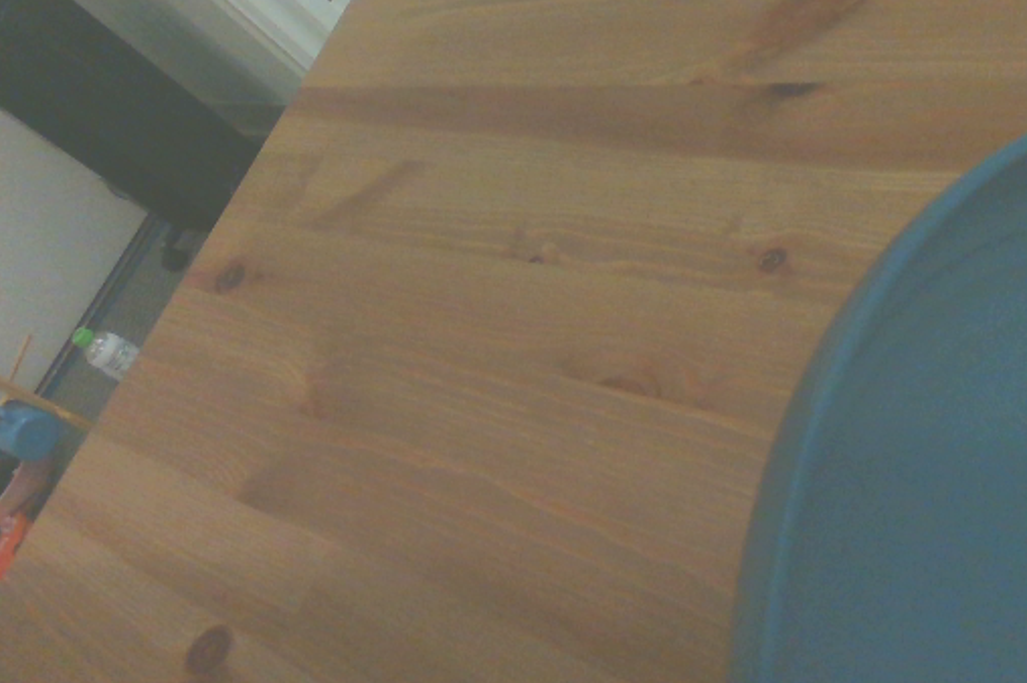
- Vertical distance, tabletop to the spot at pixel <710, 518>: 0.000 meters
